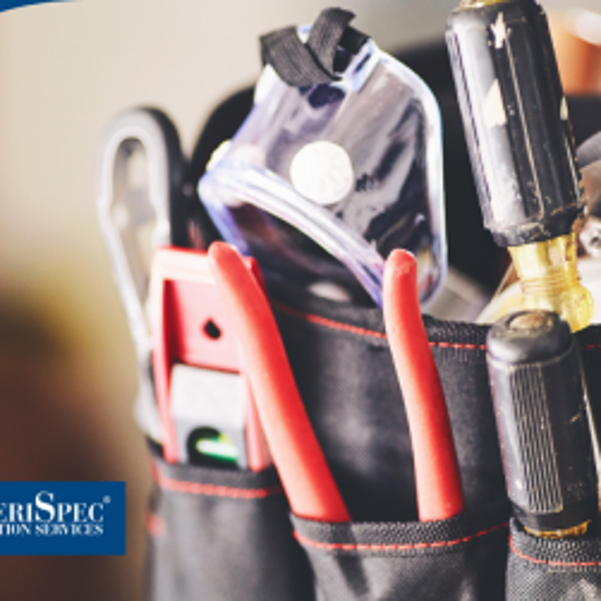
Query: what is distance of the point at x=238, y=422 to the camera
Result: 36.5 cm
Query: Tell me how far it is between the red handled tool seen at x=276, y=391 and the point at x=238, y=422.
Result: 4.5 cm
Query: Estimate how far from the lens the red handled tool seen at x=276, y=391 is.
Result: 32.8 cm
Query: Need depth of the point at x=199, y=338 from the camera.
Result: 37.2 cm
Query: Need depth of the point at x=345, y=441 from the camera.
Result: 36.3 cm
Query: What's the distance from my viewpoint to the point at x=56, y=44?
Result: 47.7 cm
